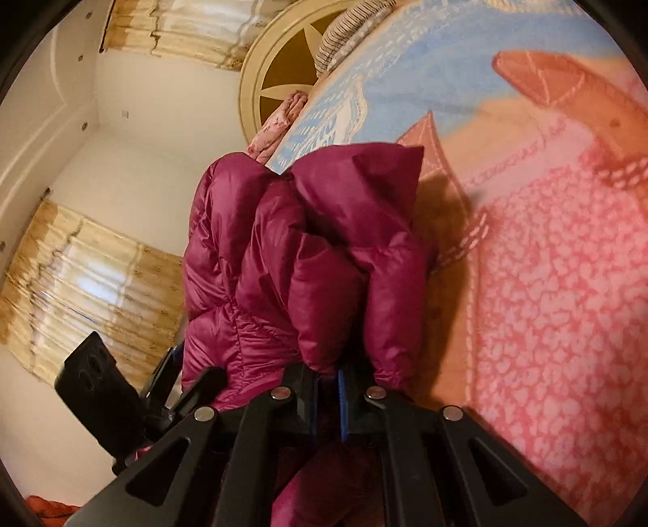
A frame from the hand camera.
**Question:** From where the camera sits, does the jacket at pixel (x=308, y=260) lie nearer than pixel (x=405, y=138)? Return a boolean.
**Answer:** True

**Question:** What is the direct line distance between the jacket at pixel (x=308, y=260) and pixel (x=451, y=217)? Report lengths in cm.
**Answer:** Around 7.7 cm

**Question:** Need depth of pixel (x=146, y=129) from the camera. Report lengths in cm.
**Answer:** Around 157.0 cm

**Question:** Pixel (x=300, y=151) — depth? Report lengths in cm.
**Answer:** Around 56.3 cm

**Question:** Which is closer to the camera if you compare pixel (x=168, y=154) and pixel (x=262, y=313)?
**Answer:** Pixel (x=262, y=313)

